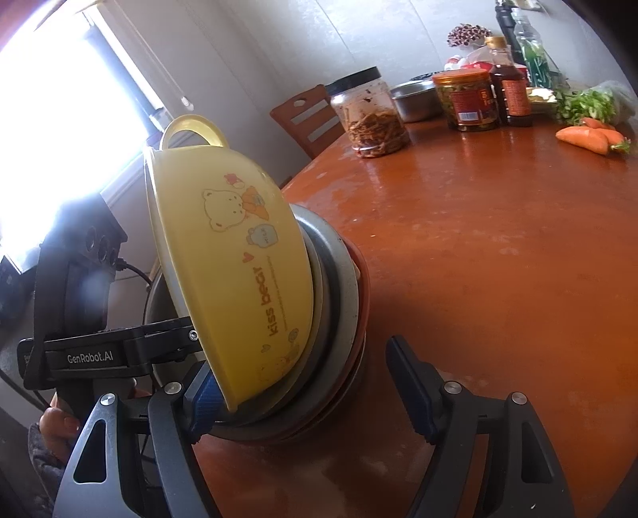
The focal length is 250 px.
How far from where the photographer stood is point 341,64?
892 mm

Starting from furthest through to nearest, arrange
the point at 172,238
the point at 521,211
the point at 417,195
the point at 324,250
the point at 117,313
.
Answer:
the point at 117,313 > the point at 417,195 > the point at 521,211 > the point at 324,250 > the point at 172,238

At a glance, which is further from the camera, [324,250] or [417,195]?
[417,195]

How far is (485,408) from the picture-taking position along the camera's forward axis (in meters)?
0.06

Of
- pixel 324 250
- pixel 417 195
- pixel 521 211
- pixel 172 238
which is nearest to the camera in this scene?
pixel 172 238

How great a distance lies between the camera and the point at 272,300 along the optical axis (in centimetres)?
7.9

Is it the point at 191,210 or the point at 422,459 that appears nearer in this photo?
the point at 191,210

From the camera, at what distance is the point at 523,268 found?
0.13 m

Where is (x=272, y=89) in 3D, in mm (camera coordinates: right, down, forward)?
(-239, -1039, 1098)

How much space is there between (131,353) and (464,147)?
1.292ft

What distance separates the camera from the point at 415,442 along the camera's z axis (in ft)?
0.32

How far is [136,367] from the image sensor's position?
83mm

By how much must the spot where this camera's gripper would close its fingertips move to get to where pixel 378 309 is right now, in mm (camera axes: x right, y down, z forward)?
(44, -10, 41)

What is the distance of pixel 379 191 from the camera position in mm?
277

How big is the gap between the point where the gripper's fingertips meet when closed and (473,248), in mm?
136

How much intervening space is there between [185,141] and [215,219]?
108.0 centimetres

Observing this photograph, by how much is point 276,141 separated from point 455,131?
110.1cm

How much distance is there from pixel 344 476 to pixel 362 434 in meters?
0.03

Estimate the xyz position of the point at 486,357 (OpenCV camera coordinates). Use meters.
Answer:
(0.097, 0.048, 0.109)

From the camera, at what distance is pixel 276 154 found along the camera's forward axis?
120.4cm

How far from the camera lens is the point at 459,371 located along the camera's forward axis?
0.11 metres

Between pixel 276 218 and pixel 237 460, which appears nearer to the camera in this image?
pixel 276 218

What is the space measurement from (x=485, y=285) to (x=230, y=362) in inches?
6.19

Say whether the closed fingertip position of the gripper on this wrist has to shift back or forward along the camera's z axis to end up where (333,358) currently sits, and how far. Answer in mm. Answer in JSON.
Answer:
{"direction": "back", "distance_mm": 28}

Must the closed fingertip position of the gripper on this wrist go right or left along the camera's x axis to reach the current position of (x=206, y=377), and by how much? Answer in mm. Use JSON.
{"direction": "left", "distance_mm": 42}

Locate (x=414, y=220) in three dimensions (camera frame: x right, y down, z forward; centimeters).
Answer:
(9.4, -4.9, 21.5)
